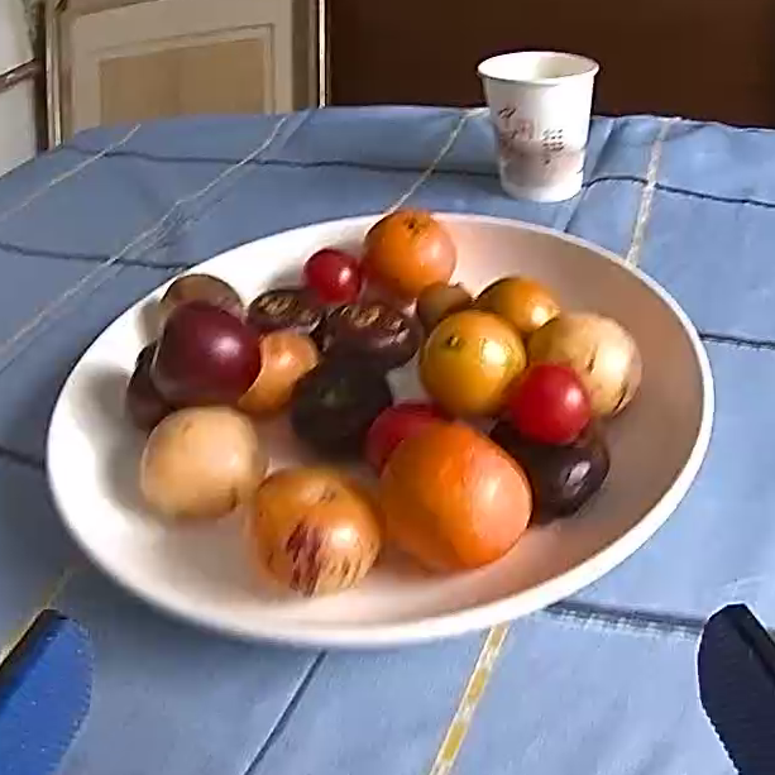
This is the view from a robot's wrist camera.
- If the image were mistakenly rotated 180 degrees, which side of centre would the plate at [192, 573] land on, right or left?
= right
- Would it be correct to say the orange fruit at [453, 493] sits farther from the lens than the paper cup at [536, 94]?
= no
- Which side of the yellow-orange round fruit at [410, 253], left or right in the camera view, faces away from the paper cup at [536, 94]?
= left
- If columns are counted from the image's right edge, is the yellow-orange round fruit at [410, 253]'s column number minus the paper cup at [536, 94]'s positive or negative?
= positive
